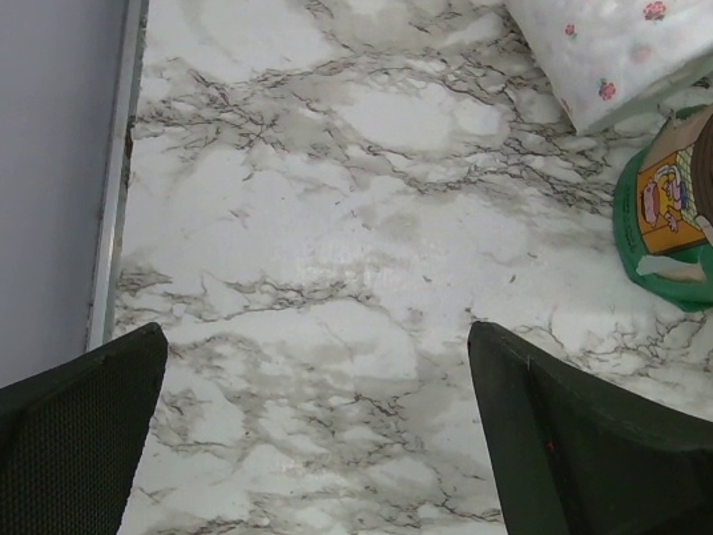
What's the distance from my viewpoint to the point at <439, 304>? About 13.6 in.
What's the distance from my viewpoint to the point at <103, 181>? About 15.8 in.
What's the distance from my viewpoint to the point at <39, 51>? About 13.0 in.
